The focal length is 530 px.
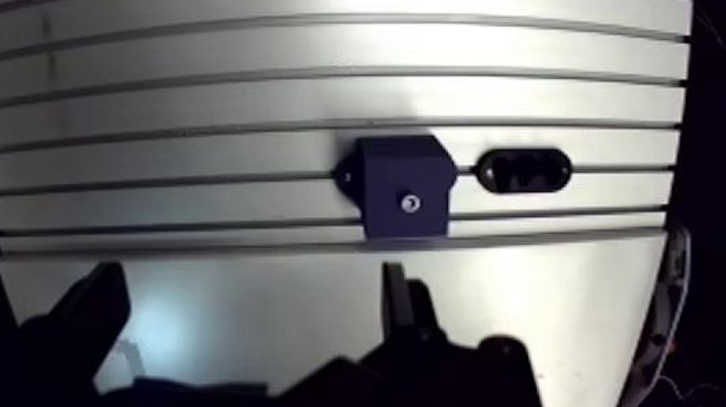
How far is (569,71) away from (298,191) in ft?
0.984

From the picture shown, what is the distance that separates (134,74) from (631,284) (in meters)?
0.600

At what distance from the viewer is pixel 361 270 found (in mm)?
549

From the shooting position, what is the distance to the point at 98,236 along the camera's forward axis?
1.702ft

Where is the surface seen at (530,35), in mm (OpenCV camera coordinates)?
(162, -162, 476)

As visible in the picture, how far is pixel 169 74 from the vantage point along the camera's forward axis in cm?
46.4

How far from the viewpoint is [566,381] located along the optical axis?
63.1cm

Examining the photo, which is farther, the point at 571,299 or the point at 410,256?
the point at 571,299

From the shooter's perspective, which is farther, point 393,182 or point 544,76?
point 544,76

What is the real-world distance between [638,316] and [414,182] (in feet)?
1.242

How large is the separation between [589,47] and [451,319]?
32.9cm

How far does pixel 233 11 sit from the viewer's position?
0.449m

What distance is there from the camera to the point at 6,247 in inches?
20.25

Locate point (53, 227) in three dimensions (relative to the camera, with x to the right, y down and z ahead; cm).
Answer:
(-33.9, 2.5, 51.1)

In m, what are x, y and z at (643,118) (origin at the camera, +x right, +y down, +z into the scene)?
(0.308, -0.094, 0.517)

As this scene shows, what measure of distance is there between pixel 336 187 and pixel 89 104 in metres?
0.263

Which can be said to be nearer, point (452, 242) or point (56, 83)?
point (56, 83)

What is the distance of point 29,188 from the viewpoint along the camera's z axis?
19.51 inches

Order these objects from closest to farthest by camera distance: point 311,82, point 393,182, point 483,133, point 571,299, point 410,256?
point 393,182 → point 311,82 → point 483,133 → point 410,256 → point 571,299

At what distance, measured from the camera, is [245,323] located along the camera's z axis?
1.847 feet

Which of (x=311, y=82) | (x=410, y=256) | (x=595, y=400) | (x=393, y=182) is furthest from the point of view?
(x=595, y=400)

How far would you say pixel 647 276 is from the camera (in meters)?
0.580

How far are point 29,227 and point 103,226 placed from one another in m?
0.097
